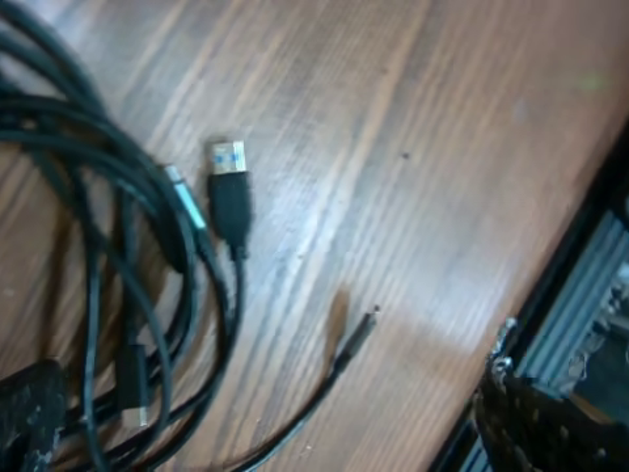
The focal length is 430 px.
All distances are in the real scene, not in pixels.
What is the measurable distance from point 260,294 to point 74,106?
4.38 inches

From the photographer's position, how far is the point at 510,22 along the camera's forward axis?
0.237 m

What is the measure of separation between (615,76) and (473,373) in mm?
224

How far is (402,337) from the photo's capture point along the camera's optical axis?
10.44 inches

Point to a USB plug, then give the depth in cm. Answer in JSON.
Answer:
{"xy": [227, 167], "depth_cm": 17.4}

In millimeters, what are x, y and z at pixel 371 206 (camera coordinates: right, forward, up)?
(29, 222, 15)

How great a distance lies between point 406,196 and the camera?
0.763 ft

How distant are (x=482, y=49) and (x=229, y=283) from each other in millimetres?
179

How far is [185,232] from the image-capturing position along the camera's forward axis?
0.527 feet

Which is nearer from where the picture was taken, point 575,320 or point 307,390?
point 307,390

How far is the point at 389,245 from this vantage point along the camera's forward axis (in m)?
0.237

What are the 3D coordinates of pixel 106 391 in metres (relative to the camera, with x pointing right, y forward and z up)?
(-0.088, 0.173, -0.066)

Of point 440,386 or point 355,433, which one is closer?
point 355,433

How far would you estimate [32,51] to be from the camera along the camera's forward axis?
12.7 centimetres

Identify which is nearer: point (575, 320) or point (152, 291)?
point (152, 291)

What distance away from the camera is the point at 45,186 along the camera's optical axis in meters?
0.140

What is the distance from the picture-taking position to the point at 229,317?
0.637 ft

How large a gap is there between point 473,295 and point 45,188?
0.255m
